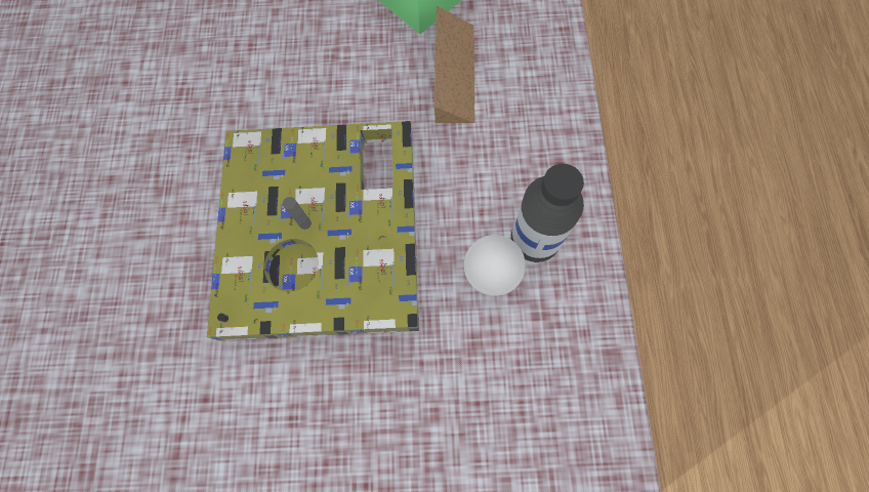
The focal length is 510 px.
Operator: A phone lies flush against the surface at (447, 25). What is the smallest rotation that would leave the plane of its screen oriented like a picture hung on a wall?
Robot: 54°
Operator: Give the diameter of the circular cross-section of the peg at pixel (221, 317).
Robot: 0.7 cm
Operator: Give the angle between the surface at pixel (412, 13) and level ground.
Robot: 90°
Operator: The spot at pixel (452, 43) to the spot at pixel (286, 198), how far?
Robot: 26.4 cm
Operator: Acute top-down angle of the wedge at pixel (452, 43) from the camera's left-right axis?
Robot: 89°
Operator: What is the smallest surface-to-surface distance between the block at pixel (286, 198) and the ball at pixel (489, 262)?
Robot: 4.5 cm
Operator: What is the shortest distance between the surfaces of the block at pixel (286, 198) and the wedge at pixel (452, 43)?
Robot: 2.8 cm
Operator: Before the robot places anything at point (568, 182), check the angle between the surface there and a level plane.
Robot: 0°
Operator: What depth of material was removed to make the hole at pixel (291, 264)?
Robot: 1.5 cm
